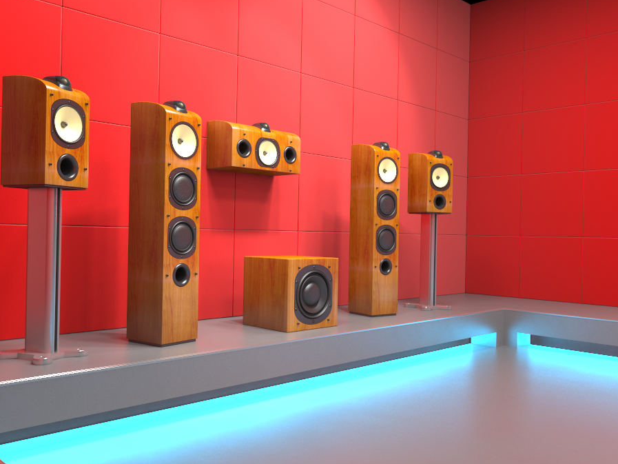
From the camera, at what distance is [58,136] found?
225cm

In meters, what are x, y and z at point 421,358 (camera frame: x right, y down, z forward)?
(0.67, 0.76, 3.64)

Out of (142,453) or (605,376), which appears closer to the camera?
(142,453)

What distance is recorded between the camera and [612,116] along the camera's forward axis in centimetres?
440

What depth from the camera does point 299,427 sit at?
232 centimetres

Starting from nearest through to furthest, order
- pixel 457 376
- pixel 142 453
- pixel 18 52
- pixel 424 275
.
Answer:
pixel 142 453 < pixel 18 52 < pixel 457 376 < pixel 424 275

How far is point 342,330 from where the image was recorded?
10.1ft

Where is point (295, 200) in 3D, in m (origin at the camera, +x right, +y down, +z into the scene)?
(-0.08, -0.20, 3.85)

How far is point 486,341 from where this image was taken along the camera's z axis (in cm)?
411

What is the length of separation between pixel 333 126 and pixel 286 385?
1858 millimetres

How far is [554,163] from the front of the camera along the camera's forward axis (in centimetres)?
471

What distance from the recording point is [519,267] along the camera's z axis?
4904 mm

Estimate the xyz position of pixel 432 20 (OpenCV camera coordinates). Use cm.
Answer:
(99, -169, 487)

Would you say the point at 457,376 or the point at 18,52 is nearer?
the point at 18,52

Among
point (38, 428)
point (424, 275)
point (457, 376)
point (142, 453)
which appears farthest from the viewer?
point (424, 275)

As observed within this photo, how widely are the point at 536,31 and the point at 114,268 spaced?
12.3ft

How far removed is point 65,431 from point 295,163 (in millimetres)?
1892

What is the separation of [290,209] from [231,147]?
734mm

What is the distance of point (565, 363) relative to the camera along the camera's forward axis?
3558 mm

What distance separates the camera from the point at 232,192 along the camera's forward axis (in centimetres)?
350

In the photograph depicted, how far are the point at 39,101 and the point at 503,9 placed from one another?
407 cm

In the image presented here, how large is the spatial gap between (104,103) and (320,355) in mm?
1590
